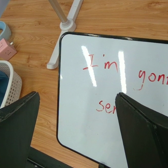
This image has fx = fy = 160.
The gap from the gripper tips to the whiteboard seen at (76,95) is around 23 centimeters.
